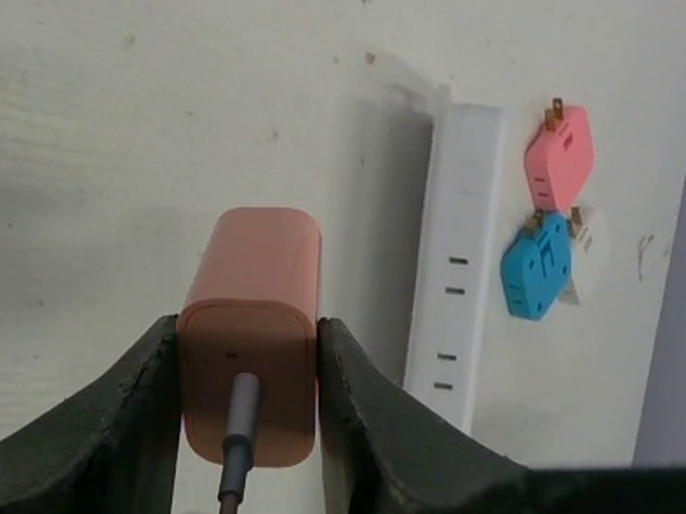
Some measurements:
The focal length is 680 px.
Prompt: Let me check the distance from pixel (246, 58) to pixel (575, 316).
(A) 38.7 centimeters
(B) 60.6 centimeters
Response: (A)

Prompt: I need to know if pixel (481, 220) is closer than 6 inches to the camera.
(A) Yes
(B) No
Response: (B)

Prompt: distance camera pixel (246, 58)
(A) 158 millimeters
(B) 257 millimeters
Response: (B)

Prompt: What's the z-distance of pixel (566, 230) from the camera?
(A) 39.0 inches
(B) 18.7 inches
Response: (B)

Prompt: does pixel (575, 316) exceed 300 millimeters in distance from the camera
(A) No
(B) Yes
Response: (B)

